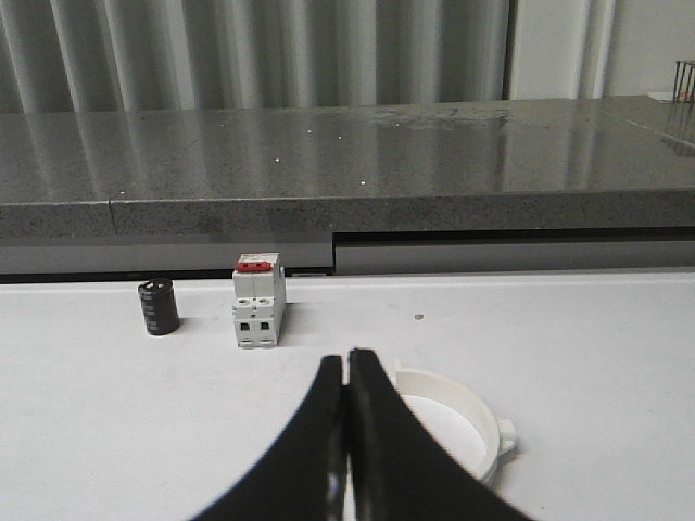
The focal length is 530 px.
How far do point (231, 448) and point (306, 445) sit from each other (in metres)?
0.318

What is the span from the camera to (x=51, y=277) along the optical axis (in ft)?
2.005

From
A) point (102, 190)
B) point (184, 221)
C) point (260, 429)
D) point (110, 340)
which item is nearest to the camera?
point (260, 429)

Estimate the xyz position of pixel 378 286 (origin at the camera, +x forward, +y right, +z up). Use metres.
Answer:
(0.577, 0.037, -0.041)

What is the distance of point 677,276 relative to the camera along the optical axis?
0.578m

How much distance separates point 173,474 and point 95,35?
1020 mm

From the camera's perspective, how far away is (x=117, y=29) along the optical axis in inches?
41.73

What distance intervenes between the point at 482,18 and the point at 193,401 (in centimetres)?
91.9

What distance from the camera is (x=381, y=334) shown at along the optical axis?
1.605 ft

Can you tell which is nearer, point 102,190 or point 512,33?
point 102,190

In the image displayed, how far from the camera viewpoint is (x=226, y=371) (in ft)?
1.465

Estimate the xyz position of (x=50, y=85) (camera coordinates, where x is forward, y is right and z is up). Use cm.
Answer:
(113.1, -61.5, 34.1)

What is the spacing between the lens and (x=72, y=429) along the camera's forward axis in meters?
0.391

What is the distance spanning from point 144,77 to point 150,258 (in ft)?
2.175

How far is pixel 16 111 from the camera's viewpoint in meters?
1.140

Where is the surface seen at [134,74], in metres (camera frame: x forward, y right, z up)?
(1.102, -0.429, 0.355)

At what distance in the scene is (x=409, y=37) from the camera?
3.489 ft

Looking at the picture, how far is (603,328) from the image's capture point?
0.489m

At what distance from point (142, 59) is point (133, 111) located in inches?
4.20

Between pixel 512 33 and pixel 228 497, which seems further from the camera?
pixel 512 33

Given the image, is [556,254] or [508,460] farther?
[556,254]

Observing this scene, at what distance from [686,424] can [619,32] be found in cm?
90.4

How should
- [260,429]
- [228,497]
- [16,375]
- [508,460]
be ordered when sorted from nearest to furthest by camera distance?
[228,497], [508,460], [260,429], [16,375]
